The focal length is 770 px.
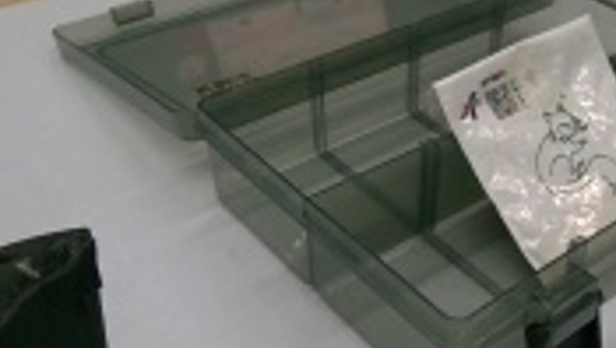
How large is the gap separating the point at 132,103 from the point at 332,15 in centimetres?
11.7

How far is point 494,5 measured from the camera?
330 mm

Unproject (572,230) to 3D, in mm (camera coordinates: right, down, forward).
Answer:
(88, 18, 245)

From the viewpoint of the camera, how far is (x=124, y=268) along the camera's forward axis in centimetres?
26.1

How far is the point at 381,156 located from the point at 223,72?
0.091 m

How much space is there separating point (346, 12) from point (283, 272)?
0.185 m

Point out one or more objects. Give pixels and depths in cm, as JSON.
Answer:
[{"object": "box", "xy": [381, 212], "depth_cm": 25.0}]

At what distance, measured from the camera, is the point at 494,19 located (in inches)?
13.08

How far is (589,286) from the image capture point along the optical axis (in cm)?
20.1

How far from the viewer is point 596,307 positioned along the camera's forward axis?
0.204 metres

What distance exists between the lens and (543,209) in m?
0.246

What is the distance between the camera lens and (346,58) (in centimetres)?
29.6

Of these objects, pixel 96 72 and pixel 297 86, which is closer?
pixel 297 86

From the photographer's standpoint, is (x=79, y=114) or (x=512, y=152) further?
(x=79, y=114)

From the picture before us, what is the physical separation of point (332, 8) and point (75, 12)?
0.127m

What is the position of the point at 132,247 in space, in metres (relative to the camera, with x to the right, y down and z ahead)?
(-0.059, 0.026, 0.270)

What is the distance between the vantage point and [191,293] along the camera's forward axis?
0.251m

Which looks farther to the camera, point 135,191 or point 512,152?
point 135,191
